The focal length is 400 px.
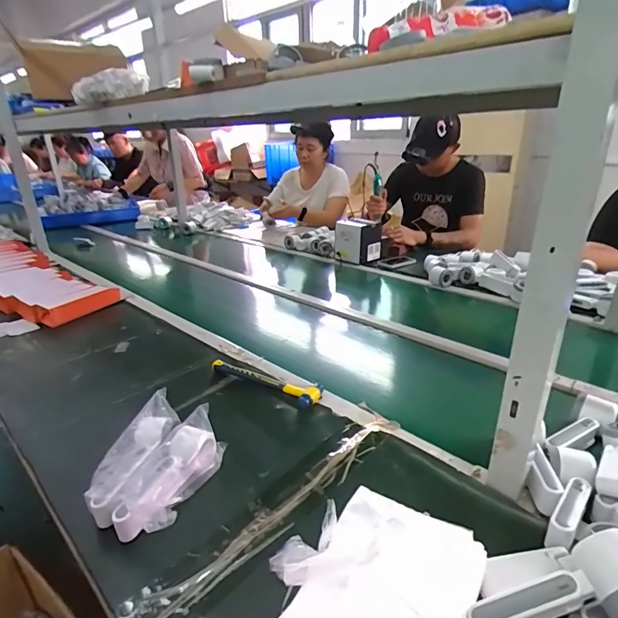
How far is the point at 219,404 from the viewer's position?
737 millimetres

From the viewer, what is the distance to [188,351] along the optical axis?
926 millimetres

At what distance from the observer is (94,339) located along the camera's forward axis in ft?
3.259

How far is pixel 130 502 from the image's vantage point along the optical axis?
472 mm

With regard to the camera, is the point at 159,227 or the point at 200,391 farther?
the point at 159,227

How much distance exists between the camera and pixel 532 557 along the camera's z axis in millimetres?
425

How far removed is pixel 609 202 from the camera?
143.3 cm

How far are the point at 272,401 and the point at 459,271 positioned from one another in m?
0.829

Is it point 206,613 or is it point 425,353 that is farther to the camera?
point 425,353

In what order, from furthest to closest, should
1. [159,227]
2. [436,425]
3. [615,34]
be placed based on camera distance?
[159,227] > [436,425] > [615,34]

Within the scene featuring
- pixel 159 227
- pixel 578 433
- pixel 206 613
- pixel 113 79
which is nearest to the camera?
pixel 206 613

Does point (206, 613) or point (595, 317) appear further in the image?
point (595, 317)

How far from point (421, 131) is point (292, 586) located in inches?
56.62

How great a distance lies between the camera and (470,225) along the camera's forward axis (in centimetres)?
168.1

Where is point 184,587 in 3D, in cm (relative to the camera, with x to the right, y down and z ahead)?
(-13.4, 30.0, 43.5)

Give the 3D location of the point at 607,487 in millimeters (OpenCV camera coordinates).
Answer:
(359, 214, 485)

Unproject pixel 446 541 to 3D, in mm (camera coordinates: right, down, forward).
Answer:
(144, 244, 424)

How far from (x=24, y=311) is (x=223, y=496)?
2.830 feet

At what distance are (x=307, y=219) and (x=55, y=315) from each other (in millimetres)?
1231

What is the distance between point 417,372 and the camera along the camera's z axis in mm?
1960

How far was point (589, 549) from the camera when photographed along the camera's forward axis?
1.220 feet

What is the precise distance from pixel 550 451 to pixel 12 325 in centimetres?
122.5

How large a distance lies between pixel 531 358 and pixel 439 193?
1434mm
